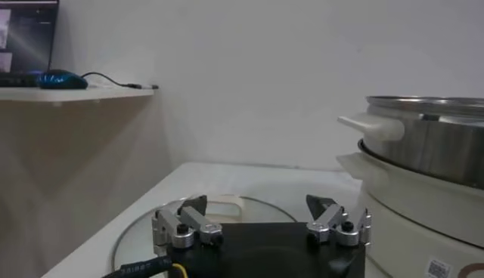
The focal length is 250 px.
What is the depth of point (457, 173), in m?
0.224
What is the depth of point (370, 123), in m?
0.279
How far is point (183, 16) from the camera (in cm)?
65.8
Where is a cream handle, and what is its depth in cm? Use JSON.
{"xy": [383, 128], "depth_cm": 26.8}
